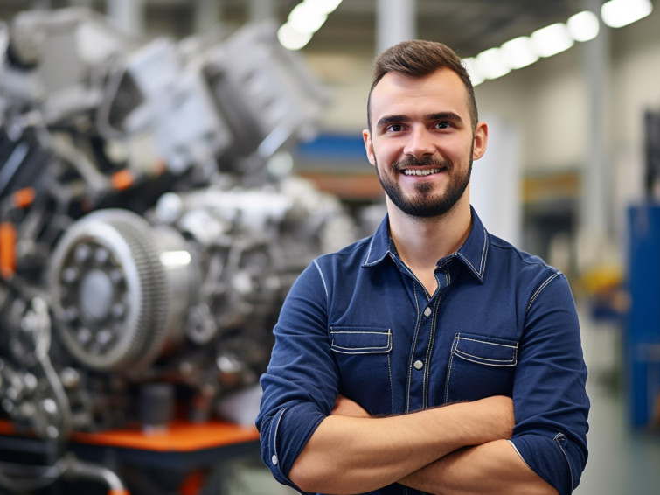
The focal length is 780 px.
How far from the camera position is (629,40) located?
43.1 ft

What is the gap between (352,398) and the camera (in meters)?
1.59

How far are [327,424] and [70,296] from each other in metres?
2.18

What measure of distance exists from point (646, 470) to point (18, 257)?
4393mm

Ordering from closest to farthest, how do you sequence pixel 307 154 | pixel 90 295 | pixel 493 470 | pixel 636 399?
1. pixel 493 470
2. pixel 90 295
3. pixel 636 399
4. pixel 307 154

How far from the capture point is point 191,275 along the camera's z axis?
3327 mm

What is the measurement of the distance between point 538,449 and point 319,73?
15590 mm

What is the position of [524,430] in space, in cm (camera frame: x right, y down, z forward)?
(36, 34, 147)

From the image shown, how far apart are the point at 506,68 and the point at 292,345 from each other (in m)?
15.7

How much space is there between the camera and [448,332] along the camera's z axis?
1.51 meters

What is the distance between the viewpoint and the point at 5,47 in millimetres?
3648

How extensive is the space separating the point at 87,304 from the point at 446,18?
42.9 ft

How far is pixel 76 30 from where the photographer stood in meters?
4.05

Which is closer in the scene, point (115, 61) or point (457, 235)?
point (457, 235)

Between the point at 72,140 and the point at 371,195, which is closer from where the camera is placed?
the point at 72,140

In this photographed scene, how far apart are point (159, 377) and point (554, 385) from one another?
2434 millimetres

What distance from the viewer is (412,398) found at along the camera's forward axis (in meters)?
1.53

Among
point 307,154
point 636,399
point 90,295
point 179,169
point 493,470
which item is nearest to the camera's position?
point 493,470

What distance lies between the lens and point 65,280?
133 inches

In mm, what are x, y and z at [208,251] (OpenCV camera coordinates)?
(-548, 18, 3518)

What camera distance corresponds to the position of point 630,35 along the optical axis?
13087 millimetres

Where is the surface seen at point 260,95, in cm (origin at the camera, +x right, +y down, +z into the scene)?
(-37, -80, 409)

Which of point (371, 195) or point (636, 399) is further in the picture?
point (371, 195)
